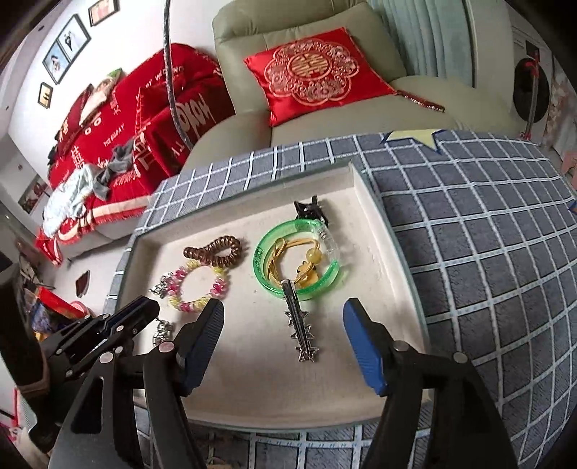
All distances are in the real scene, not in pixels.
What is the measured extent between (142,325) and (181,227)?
0.136m

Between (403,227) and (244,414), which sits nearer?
(244,414)

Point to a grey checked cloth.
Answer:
(487,253)

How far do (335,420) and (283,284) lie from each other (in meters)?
0.098

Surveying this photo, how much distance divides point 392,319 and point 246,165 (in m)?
0.284

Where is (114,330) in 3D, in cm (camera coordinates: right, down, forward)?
(-13.6, 6.8, 13.3)

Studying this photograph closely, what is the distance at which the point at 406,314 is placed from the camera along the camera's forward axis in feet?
0.427

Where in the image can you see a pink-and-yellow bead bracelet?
(198, 285)

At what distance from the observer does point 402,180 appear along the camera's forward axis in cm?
20.9

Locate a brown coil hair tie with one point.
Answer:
(213, 251)

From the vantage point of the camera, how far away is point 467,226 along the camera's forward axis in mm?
156

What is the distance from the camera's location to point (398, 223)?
0.604 feet

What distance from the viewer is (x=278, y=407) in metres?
0.131

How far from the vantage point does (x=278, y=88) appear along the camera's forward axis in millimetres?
575

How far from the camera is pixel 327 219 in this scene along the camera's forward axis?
195 millimetres

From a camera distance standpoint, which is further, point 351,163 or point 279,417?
point 351,163

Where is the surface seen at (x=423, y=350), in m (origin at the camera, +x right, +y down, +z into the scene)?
(0.083, 0.061, 0.100)

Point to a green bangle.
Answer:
(260,276)

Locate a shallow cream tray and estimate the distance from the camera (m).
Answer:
(375, 217), 0.170 m

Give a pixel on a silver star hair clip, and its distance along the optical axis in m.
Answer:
[299,325], 0.150 m

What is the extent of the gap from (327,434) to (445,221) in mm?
204

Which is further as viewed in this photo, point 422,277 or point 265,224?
point 265,224

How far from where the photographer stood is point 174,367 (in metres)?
0.067
